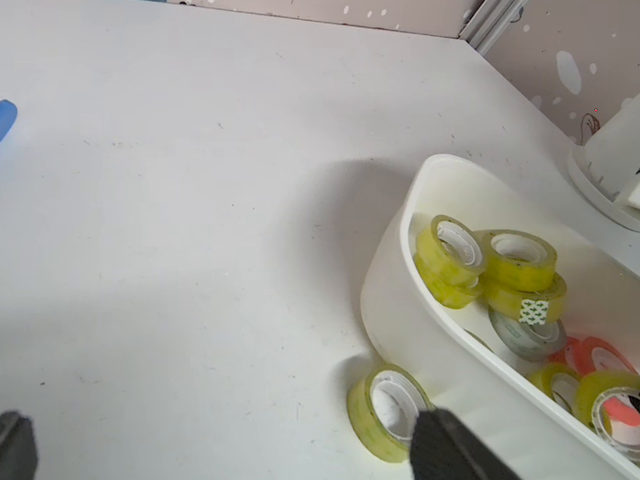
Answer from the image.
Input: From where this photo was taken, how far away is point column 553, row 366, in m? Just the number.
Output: 0.370
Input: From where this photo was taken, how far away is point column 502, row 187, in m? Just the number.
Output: 0.388
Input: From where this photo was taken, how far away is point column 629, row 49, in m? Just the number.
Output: 0.722
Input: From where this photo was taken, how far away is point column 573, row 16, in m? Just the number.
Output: 0.754
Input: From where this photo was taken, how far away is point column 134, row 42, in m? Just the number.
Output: 0.367
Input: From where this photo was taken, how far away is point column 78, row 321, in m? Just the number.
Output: 0.219
